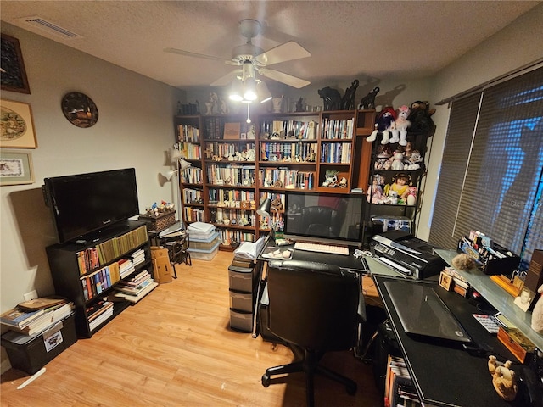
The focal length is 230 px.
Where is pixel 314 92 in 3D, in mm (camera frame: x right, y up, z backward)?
(574, 1484, -3043)

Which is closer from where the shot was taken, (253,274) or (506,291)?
(506,291)

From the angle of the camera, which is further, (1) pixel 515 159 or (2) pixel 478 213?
(2) pixel 478 213

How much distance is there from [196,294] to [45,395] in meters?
1.23

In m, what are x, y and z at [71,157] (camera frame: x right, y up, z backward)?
(-1.78, 0.41, -2.02)

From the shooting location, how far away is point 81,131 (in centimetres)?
210

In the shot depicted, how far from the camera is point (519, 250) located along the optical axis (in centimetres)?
128

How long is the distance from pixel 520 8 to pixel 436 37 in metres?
0.45

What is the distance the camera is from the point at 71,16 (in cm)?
149

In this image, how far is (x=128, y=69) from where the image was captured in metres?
2.53

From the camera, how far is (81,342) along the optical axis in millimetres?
1871

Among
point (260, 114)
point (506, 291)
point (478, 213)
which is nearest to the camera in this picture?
point (506, 291)

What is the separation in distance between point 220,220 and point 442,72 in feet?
10.7

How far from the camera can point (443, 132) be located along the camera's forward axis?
235 centimetres

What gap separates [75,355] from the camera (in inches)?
68.7

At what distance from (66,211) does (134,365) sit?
128 cm

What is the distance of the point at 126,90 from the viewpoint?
2.54 meters

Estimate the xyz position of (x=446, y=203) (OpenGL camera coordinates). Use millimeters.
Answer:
(1656, 4, -2146)

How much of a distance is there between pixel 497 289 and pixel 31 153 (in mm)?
3157

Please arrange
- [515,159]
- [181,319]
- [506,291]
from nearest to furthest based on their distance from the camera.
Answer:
[506,291]
[515,159]
[181,319]

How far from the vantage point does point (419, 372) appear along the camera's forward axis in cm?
93

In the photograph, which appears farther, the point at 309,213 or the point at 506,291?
the point at 309,213

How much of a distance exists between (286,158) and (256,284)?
1741 mm
